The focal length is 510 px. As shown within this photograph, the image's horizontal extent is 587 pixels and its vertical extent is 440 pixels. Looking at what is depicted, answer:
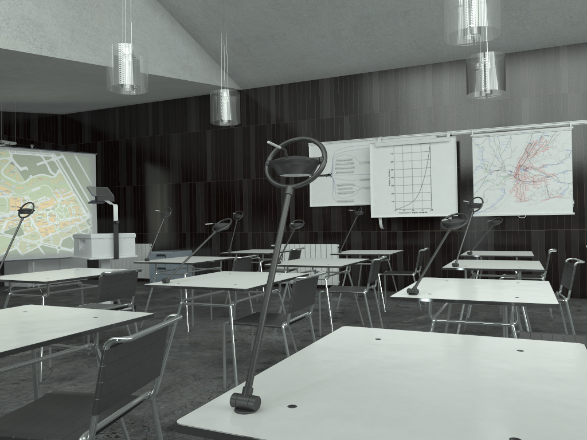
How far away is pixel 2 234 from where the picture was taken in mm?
7816

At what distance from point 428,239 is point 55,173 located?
6.04m

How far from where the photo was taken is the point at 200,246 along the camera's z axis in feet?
10.6

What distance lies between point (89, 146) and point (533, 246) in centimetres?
792

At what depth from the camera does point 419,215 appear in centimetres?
702

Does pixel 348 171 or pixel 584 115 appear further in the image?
pixel 348 171

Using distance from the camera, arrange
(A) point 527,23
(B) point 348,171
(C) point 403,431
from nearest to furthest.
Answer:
(C) point 403,431
(A) point 527,23
(B) point 348,171

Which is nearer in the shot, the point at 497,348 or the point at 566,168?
the point at 497,348

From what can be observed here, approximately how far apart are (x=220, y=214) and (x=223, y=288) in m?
5.86

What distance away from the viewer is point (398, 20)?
21.2 ft

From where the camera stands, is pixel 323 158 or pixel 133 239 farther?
pixel 133 239

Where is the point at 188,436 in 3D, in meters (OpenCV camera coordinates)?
(-0.50, 1.03, 2.42)

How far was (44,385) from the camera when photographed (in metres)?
3.21

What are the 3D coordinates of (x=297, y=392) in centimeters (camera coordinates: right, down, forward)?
(1, 35, 104)

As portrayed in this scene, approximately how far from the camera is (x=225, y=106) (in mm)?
6008

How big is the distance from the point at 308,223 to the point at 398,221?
141cm

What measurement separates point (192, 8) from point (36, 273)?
428 cm

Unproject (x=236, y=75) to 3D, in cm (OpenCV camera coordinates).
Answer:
(-90, -230, 806)

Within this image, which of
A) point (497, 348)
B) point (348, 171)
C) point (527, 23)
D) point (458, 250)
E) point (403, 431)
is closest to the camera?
point (403, 431)

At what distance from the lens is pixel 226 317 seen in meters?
5.53

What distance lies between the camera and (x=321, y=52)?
23.8ft

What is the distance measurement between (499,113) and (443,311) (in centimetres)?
295

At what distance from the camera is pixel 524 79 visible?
22.1 ft
